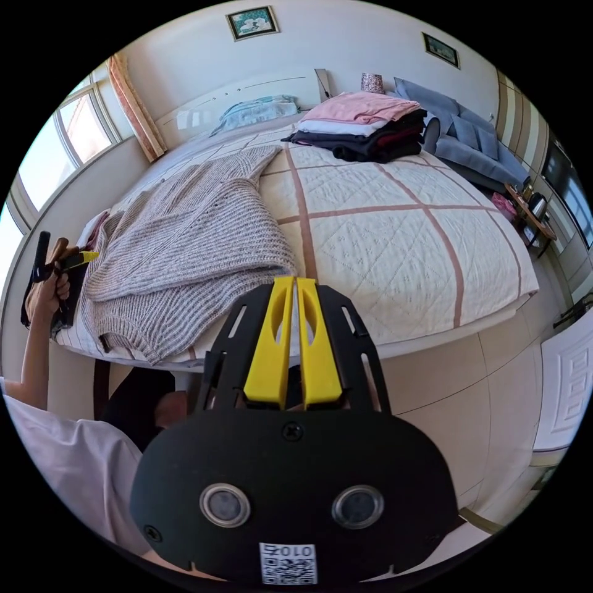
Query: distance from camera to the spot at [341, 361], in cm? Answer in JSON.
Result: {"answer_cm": 7.0}
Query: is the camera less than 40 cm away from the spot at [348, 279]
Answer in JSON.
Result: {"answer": true}
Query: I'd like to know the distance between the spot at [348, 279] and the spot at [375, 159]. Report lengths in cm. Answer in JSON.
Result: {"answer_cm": 31.5}
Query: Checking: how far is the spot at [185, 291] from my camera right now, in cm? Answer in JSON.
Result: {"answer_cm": 18.7}
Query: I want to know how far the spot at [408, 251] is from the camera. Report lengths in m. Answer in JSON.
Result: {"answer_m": 0.168}
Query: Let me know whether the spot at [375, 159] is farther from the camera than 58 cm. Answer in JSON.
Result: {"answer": false}
